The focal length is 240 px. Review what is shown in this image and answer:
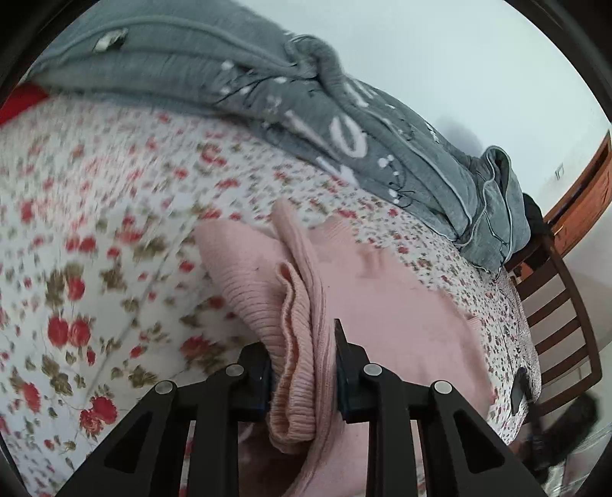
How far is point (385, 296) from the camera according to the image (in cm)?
24.5

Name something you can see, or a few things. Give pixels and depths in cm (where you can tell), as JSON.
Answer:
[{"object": "floral bedsheet", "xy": [96, 237]}, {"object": "pink ribbed sweater", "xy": [402, 317], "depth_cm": 23.5}, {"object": "wooden chair", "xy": [558, 336]}, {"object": "crumpled grey quilt", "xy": [344, 126], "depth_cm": 38.7}]

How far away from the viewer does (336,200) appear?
0.39 m

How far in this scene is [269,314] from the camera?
10.1 cm

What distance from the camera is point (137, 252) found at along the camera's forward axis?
6.39 inches

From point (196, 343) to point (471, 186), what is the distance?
2.419 ft

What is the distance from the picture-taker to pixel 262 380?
75 millimetres

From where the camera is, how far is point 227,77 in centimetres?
29.8

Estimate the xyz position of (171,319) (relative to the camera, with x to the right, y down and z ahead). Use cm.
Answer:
(-9.3, 3.8, 14.6)

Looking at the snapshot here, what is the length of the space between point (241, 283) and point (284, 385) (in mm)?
54

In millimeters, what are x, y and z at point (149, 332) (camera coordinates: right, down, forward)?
(-105, 46, 132)

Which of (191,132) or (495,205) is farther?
(495,205)

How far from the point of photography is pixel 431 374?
0.20 m

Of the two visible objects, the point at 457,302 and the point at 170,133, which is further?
the point at 457,302

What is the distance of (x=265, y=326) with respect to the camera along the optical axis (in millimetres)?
98

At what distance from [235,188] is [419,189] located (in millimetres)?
421

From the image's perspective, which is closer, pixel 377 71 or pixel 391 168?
pixel 391 168

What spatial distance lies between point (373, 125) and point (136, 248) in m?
0.47
